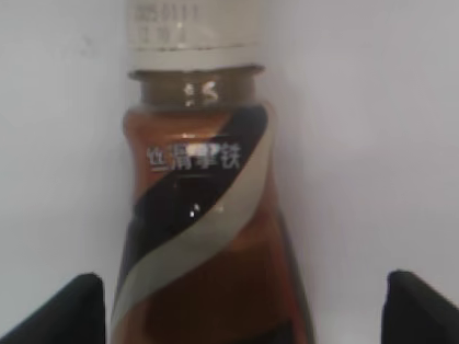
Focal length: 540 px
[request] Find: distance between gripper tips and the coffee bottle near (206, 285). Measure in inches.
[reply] 0.4 inches
